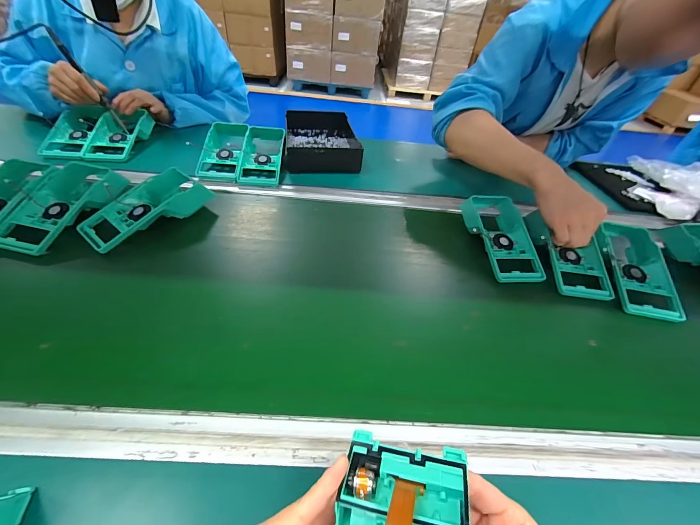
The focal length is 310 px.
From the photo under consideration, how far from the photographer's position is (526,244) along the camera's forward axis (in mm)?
512

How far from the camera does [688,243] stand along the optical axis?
53.4 centimetres

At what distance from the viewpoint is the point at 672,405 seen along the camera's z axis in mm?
472

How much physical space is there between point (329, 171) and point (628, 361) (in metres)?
0.635

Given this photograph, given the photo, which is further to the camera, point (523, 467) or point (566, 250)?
point (566, 250)

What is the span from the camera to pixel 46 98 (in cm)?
65.1

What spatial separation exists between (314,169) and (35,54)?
26.37 inches

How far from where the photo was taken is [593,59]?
0.656 metres

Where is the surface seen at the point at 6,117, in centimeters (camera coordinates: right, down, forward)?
(-79.8, -33.7, 72.1)

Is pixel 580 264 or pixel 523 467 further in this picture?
pixel 580 264

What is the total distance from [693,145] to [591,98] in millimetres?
700

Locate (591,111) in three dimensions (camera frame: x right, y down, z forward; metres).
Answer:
(0.559, -0.349, 0.719)

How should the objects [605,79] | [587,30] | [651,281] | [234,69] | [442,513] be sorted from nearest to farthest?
[442,513] < [651,281] < [587,30] < [605,79] < [234,69]

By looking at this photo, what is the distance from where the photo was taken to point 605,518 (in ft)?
1.882

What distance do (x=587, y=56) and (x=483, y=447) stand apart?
80.3 cm

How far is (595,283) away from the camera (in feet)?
1.572

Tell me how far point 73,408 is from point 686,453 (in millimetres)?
589

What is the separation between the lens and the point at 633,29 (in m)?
0.548

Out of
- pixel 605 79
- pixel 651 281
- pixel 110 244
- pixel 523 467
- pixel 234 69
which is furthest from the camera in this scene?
pixel 234 69

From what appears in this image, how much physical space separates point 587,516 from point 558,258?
1.663ft

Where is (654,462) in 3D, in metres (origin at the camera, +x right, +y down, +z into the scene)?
(0.289, 0.190, 0.295)

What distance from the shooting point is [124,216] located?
47.2 centimetres

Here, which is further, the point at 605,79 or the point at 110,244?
the point at 605,79
